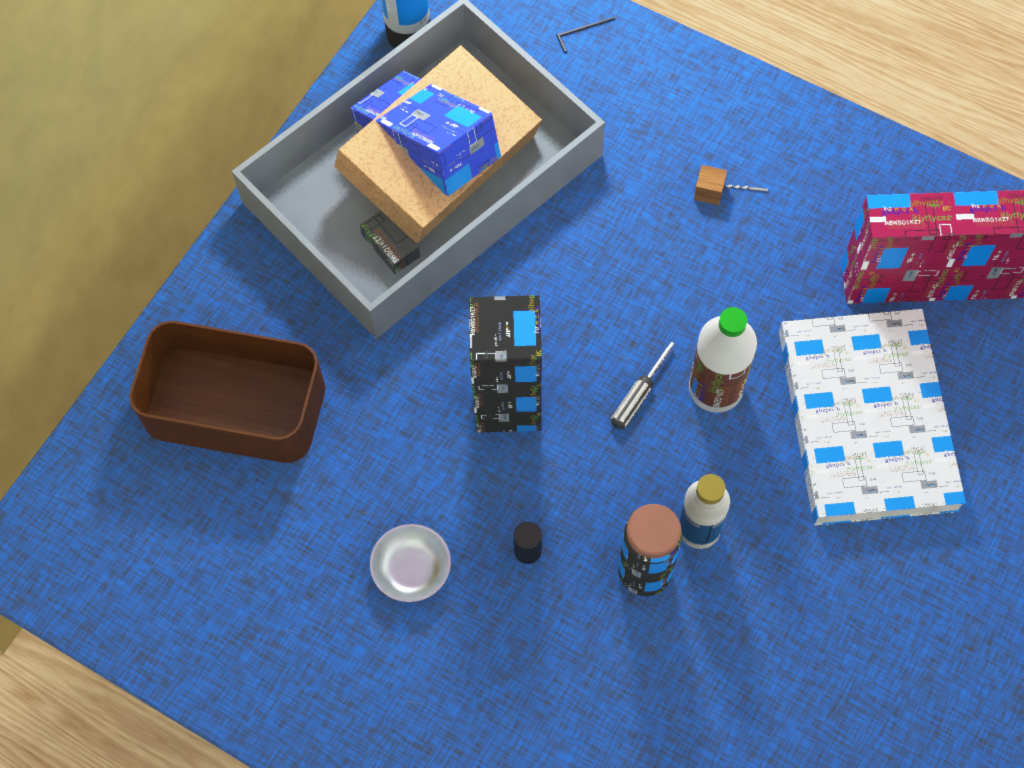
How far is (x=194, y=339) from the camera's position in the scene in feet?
6.106

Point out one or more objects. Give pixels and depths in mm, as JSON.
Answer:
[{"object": "hex key", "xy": [579, 29], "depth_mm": 2072}, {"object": "bin", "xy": [228, 391], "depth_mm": 1869}]

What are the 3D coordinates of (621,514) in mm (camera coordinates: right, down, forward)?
(126, 150, 1802)

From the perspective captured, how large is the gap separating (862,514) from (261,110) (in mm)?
1059

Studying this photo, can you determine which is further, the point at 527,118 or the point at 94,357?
the point at 94,357

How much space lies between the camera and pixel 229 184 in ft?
7.529

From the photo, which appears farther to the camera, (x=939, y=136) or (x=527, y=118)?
(x=939, y=136)

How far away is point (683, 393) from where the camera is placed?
6.110 feet

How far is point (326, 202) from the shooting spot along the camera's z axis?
6.469ft

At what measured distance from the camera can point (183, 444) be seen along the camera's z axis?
1844 mm

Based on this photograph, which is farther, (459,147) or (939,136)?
(939,136)

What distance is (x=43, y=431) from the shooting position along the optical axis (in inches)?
84.29

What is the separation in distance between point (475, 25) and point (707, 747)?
95.0 centimetres

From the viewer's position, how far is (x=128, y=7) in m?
1.836

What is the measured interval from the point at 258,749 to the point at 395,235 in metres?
0.632

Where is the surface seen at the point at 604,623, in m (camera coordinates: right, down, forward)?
(0.103, 0.267, 1.751)

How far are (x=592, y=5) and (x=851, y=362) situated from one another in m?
0.613

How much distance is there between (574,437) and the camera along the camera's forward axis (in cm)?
184.2
